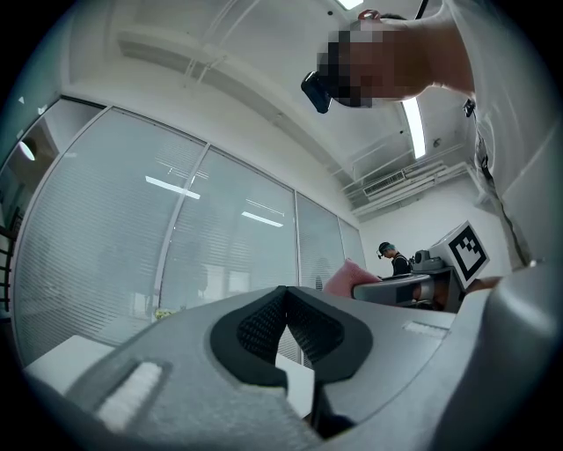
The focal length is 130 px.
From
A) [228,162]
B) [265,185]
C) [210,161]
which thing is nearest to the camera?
[210,161]

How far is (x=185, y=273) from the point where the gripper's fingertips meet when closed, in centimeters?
86.0

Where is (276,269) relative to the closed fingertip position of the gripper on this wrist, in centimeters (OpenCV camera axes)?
(-5.1, 35.5, 101.5)

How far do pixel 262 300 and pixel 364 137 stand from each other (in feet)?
9.32

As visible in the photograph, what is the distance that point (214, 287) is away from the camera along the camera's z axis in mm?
763

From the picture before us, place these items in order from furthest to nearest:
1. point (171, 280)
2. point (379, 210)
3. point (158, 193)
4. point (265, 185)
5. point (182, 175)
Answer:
point (379, 210) → point (265, 185) → point (182, 175) → point (158, 193) → point (171, 280)

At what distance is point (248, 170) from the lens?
51.84 inches

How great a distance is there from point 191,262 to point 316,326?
2.953 feet

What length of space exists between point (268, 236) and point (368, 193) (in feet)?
8.09

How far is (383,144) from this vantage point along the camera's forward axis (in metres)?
1.90

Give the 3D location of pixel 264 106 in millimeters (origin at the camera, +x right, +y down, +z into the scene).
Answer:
(-269, -1844, 1681)

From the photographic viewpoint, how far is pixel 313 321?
7.2 centimetres

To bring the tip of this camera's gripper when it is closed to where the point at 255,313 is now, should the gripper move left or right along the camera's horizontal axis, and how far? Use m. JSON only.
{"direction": "left", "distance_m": 0.023}

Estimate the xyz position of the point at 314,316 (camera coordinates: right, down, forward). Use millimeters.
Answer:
(21, 58, 72)

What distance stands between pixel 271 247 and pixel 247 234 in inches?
9.80

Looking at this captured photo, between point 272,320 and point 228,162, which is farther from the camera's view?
point 228,162

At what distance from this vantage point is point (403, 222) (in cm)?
242.0

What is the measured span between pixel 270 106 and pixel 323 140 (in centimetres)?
106.3

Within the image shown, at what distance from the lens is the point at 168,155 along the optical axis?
802mm

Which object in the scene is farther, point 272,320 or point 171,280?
point 171,280

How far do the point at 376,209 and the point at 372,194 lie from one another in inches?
22.11

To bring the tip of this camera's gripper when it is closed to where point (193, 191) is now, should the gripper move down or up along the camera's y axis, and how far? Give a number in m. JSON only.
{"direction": "up", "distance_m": 0.292}

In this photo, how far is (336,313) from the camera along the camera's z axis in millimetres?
63

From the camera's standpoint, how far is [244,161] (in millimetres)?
1305

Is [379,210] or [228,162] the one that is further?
[379,210]

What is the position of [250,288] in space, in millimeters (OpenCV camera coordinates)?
(-232, 483, 914)

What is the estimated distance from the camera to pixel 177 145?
86.6 cm
